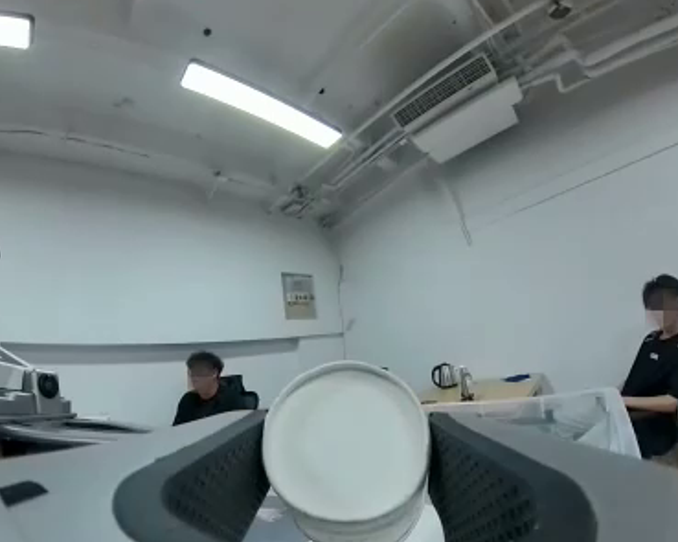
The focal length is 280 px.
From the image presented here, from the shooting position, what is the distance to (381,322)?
10.457ft

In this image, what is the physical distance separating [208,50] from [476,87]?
2.02 m

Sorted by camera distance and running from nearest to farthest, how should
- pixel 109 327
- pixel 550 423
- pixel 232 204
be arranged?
1. pixel 550 423
2. pixel 109 327
3. pixel 232 204

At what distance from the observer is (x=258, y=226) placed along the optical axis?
10.358 ft

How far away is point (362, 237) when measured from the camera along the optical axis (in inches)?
137.52

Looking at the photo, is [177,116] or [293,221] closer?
[177,116]

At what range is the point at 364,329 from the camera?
10.995 feet

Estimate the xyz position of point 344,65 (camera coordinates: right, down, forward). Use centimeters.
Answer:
(3.4, -171.9, 202.4)

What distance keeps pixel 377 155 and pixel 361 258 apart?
129.6cm

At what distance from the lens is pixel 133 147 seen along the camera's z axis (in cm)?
197.2

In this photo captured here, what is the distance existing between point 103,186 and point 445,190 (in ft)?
11.05

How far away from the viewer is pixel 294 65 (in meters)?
1.95

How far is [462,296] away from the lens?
8.298 ft

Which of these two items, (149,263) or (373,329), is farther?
(373,329)

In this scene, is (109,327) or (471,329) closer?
(109,327)

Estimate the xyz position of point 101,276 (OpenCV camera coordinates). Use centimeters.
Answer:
(-201.7, 4.0, 197.6)

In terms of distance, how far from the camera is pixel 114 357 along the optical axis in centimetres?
190.9

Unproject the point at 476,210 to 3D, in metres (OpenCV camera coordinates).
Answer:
(1.325, -0.589, 2.481)

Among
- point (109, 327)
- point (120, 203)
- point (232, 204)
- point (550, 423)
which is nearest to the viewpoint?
point (550, 423)

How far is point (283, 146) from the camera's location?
9.012 feet

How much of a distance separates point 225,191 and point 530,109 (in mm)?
3272

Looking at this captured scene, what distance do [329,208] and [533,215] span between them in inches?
95.28

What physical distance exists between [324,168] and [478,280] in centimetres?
201.4
